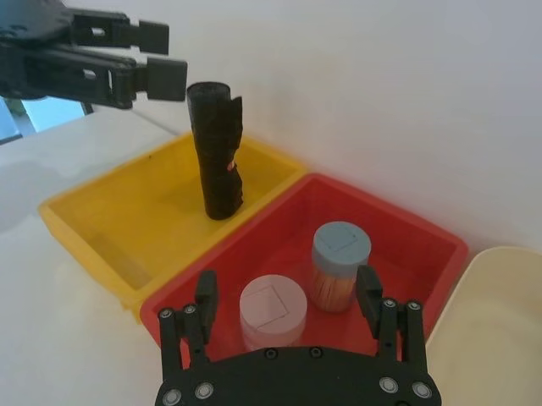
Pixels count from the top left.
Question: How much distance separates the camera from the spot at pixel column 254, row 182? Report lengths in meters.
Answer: 0.46 meters.

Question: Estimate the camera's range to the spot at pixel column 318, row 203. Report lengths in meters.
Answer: 0.40 meters.

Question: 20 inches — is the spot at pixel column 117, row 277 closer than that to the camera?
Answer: Yes.

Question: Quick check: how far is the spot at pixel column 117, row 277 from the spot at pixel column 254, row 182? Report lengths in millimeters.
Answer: 228 millimeters.

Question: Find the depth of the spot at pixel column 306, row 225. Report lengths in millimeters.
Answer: 414 millimeters.

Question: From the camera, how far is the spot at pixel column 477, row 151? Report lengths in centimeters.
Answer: 29 centimeters.

